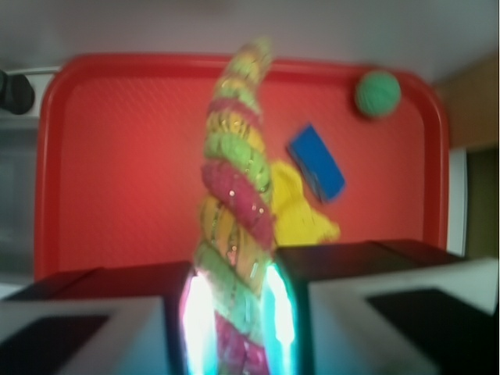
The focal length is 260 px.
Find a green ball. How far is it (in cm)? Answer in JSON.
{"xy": [377, 90], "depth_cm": 21.4}
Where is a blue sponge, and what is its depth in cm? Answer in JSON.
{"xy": [308, 150], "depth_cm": 22.9}
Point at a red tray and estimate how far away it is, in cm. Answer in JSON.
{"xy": [120, 191], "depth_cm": 24.5}
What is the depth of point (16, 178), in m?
0.249
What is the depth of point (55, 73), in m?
0.237
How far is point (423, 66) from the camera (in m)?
0.223
